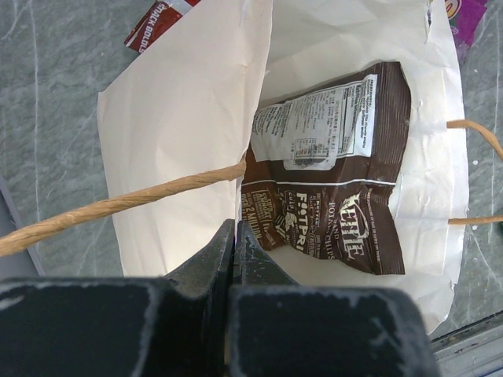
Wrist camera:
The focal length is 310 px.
Of the red packet at (x=163, y=15) and the brown snack at (x=311, y=206), the one the claw is nearest to is the brown snack.
